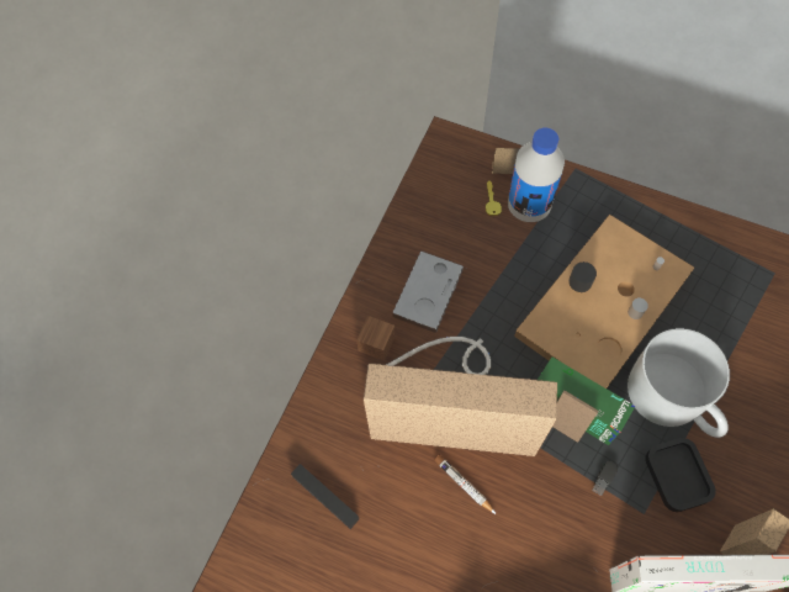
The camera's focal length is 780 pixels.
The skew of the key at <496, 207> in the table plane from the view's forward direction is 2°.
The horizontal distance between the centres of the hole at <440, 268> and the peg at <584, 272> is 6.9 inches.
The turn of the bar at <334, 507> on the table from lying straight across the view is 41°.
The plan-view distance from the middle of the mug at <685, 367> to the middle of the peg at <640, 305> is 3.8 inches.
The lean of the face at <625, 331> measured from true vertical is 90°.
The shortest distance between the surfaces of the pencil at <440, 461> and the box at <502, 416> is 0.4 inches.
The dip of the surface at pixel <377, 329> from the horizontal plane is 0°.
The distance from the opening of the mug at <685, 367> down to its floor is 2.7 inches.
